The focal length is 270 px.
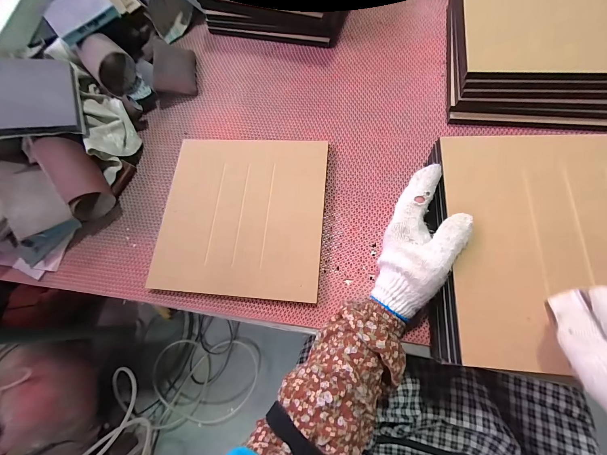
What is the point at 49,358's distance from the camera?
749 mm

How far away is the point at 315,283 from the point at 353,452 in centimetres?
17.3

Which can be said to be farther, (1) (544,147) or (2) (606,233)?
(1) (544,147)

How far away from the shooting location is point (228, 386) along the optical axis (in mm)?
1000

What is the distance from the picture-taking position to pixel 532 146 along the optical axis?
11.59 inches

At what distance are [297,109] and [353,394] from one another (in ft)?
1.38

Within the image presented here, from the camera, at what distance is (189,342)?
1.04 metres

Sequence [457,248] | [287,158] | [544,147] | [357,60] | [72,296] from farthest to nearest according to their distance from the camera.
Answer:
[72,296], [357,60], [287,158], [544,147], [457,248]

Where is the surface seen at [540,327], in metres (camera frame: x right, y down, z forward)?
(0.217, 0.091, 0.243)

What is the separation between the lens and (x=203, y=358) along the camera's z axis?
101.8cm

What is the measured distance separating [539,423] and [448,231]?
0.33 metres

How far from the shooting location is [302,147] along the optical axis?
40.9 centimetres

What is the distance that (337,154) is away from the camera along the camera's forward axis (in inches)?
16.47

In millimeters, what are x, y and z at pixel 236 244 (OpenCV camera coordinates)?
(-96, 25, 379)

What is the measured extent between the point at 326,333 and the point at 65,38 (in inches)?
22.80

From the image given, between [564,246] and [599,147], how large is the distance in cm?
12.2

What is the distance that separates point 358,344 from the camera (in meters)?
0.28

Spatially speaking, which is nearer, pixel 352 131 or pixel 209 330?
pixel 352 131

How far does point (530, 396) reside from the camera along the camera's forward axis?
378 millimetres

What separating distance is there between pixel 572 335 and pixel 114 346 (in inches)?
49.37

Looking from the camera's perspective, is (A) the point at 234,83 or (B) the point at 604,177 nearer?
(B) the point at 604,177

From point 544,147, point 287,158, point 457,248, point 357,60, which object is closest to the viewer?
point 457,248

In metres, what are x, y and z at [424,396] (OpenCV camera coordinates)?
(0.173, 0.241, 0.379)
